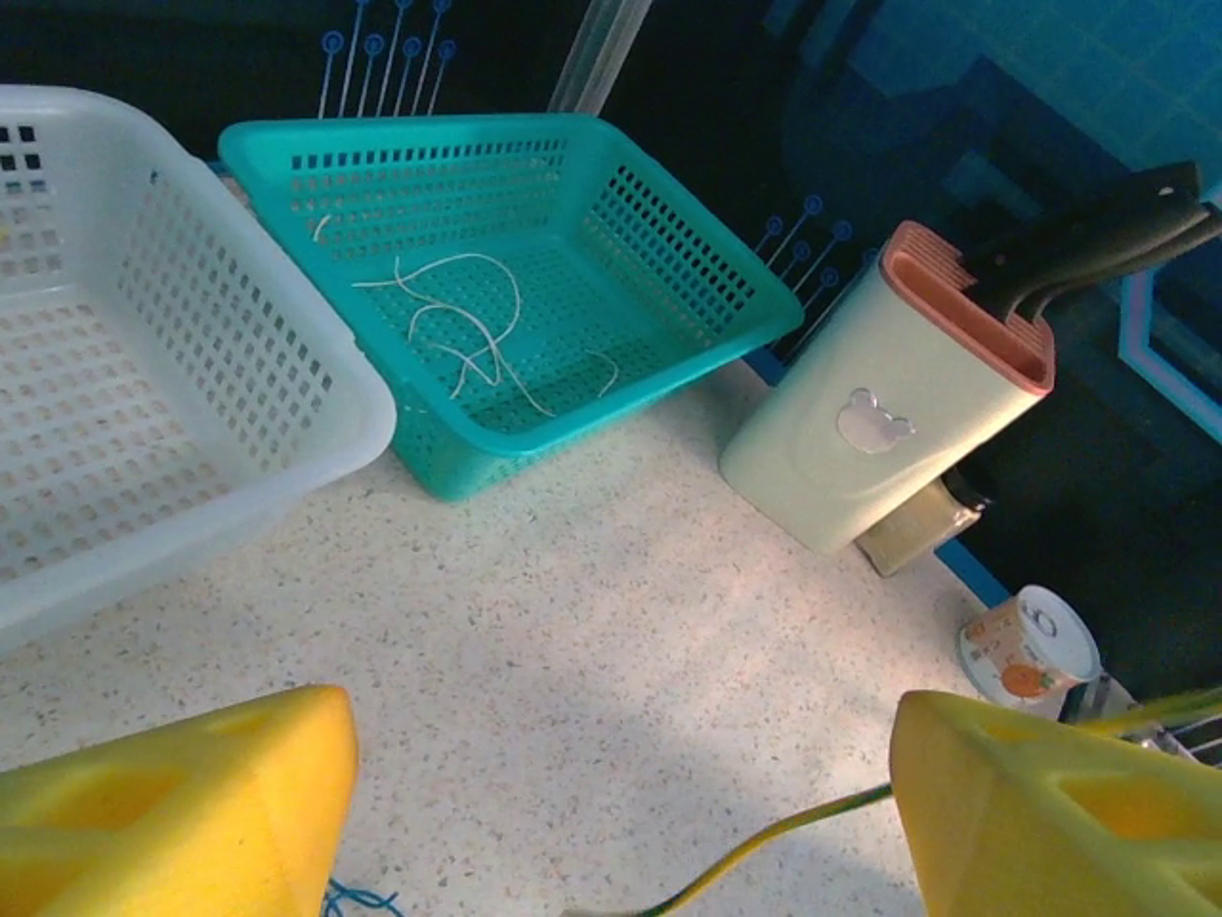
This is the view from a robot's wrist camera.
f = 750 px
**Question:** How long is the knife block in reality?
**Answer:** Lengthwise, the knife block comes in at around 20.4 cm.

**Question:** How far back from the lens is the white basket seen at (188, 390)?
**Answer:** From the lens, the white basket seen at (188, 390) is about 40.2 cm away.

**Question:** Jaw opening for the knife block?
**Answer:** The width of the knife block is 12.0 cm.

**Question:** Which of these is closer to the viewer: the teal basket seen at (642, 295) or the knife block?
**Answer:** Checking the teal basket seen at (642, 295) against the knife block, the one with less depth is the knife block.

